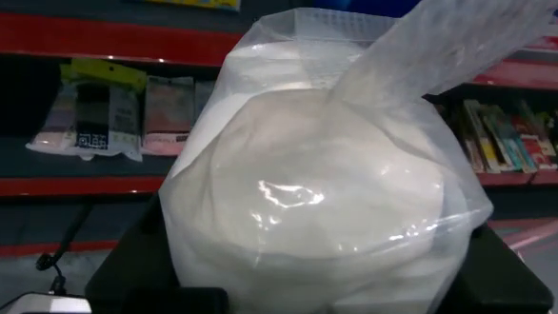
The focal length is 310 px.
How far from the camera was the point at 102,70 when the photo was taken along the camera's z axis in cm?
69.2

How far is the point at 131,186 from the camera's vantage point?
680 millimetres

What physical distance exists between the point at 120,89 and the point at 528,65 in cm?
76.1

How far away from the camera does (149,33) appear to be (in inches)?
12.77

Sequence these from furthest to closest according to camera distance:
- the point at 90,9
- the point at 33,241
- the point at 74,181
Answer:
1. the point at 33,241
2. the point at 74,181
3. the point at 90,9

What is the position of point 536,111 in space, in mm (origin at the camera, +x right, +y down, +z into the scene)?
(918, -162, 1113)

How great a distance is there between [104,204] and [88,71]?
19.16 inches

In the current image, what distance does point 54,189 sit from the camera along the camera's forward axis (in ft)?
2.134

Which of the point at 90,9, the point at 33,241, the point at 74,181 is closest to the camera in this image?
the point at 90,9

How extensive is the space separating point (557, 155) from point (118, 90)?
1.374 meters

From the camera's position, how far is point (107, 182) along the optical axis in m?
0.664

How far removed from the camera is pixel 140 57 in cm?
32.8

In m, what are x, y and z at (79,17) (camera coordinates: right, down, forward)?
(-0.204, -0.143, 0.310)

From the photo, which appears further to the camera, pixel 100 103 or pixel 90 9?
pixel 100 103

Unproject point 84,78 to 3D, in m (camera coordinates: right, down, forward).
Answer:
(-0.428, -0.173, 0.668)

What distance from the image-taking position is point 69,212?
3.152 feet

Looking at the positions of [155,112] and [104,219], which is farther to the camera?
[104,219]

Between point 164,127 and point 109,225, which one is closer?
point 164,127

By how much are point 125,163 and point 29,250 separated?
22.27 inches

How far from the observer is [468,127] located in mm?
915

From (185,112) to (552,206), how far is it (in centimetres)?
157.4

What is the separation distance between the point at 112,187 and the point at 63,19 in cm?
44.7

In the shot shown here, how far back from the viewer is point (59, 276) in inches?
36.46
